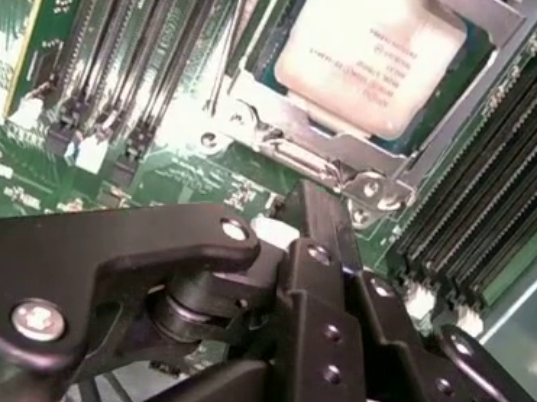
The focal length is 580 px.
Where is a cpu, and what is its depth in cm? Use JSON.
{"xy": [379, 46], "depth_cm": 15.9}
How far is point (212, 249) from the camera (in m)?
0.11
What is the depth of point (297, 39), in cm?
15.9
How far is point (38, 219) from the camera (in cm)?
9.1
